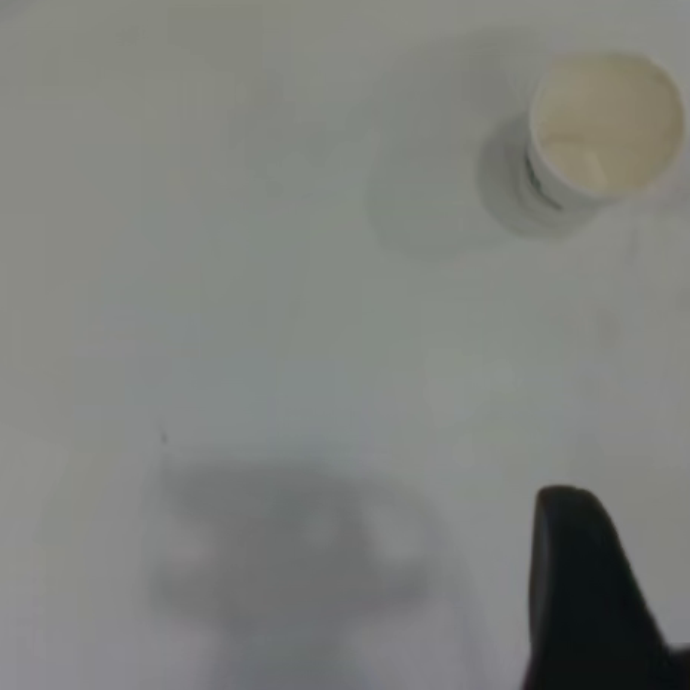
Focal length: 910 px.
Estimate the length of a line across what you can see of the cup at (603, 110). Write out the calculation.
Actual size ≈ 8.8 cm
Endpoints: (603, 52), (603, 207)
Size in pixels = 207 - 52 = 155 px
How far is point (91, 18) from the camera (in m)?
0.642
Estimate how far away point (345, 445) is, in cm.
60.3
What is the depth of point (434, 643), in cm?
58.5
